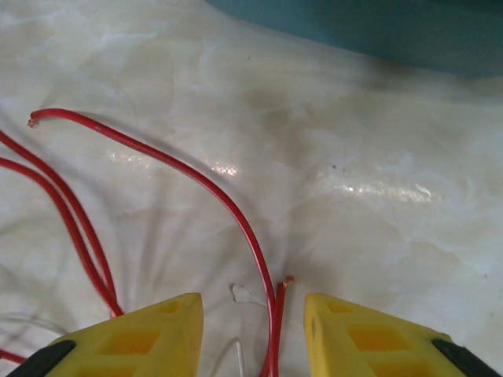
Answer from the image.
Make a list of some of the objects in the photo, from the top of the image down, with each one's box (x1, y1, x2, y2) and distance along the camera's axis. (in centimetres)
- red wire: [0, 157, 123, 362], 12.2 cm
- red wire: [261, 276, 295, 375], 11.9 cm
- white wire: [0, 312, 69, 336], 12.7 cm
- white wire: [210, 337, 245, 377], 12.1 cm

